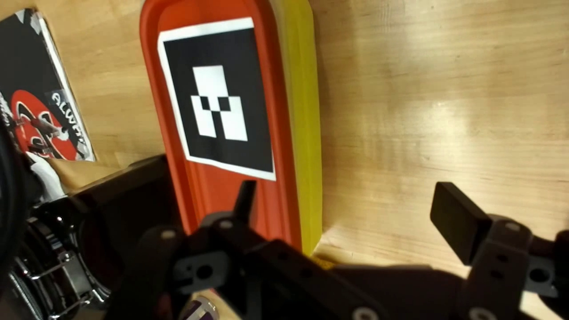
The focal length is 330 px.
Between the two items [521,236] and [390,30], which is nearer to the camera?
[521,236]

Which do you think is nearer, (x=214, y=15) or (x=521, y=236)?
(x=521, y=236)

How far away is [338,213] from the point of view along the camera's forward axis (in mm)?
282

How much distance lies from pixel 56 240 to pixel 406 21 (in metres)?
0.324

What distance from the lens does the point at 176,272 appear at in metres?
0.097

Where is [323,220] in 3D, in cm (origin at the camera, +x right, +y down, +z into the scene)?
(3.5, 5.5, 29.5)

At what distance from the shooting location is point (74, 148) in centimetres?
50.6

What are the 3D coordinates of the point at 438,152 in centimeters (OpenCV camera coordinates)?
(10.2, -0.5, 21.7)

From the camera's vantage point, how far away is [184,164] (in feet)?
0.858

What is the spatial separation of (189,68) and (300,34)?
2.99 inches

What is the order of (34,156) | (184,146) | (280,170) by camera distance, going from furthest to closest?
(34,156) → (184,146) → (280,170)

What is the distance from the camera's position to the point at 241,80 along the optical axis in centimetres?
19.2

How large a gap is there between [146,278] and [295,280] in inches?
1.58

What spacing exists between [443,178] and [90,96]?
43.6 cm

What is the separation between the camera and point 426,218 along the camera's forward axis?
0.238 metres

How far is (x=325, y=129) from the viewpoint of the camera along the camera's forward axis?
25.8 centimetres

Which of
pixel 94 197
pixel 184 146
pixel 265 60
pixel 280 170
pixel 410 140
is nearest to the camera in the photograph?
pixel 265 60

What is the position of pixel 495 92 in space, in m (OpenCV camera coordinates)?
(0.121, -0.039, 0.187)

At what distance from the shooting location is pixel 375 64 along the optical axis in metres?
0.218

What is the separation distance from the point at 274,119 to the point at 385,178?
4.21 inches

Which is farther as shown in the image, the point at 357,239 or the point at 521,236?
the point at 357,239

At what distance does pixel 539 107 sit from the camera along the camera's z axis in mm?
178

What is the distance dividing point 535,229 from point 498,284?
0.158 m
